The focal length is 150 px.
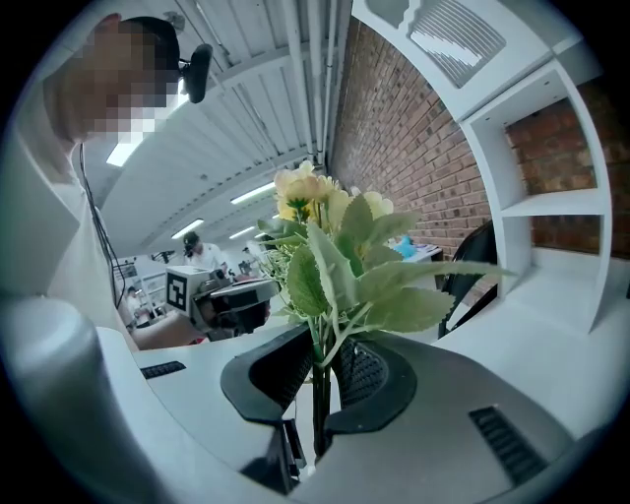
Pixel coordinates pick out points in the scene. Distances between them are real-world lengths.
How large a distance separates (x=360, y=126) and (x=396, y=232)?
1.667m

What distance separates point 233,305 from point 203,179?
322.8 centimetres

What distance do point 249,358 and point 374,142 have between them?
1563 mm

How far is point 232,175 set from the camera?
2.589m

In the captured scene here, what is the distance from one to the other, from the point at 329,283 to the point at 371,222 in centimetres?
5.3

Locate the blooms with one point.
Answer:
(315,192)

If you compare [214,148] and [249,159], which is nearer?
[214,148]

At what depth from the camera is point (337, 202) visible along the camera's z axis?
4.34 inches

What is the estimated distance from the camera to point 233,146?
6.034ft

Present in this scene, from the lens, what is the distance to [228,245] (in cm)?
362.8

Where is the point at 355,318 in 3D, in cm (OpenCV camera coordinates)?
(2.1, 4.2, 8.7)

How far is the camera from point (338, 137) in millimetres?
1863

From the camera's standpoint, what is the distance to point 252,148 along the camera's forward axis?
2089 mm

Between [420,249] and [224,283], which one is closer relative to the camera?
[224,283]

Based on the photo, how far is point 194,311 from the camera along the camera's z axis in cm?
18.6

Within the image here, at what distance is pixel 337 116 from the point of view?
1553 millimetres

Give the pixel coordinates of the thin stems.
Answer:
[317,395]

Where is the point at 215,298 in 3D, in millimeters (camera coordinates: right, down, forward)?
(-165, 74, 197)

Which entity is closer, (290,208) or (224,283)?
(290,208)
